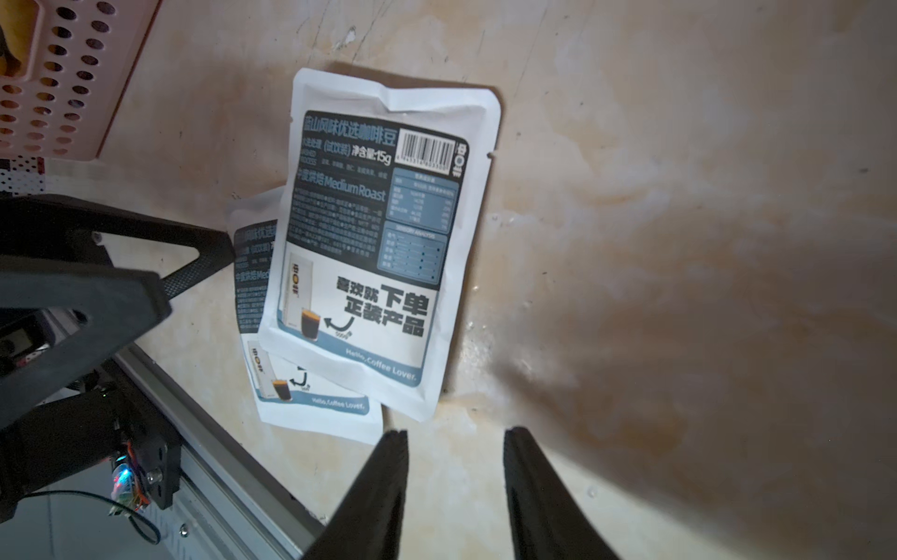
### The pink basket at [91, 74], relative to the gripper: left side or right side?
left

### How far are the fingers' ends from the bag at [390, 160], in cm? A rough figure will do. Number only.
10

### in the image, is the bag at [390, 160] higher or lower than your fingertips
higher

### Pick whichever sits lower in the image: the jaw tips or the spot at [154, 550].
the spot at [154, 550]

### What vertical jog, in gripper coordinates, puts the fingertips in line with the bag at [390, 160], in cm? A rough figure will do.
7 up

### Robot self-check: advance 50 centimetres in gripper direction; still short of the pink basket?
no

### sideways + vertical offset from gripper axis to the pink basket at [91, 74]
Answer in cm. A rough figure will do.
28 left, 11 up

